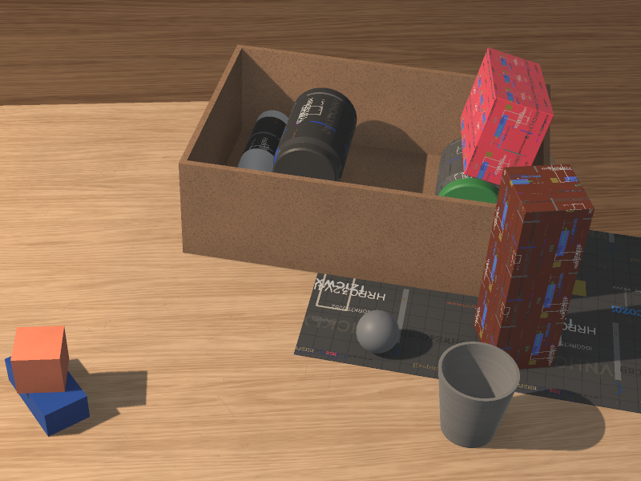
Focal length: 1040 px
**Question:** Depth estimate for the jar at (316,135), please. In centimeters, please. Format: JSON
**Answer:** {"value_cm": 114.4}

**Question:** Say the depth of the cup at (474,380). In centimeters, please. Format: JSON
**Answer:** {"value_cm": 96.9}

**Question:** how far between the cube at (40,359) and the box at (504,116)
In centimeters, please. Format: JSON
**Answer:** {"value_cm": 51.1}

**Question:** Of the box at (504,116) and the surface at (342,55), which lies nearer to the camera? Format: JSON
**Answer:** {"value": "box at (504,116)"}

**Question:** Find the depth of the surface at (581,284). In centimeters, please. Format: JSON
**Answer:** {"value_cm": 113.5}

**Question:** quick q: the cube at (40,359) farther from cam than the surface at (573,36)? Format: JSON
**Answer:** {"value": false}

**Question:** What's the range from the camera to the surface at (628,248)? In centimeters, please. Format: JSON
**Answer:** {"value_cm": 118.7}

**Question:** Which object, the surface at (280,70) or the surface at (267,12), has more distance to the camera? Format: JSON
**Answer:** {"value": "surface at (267,12)"}

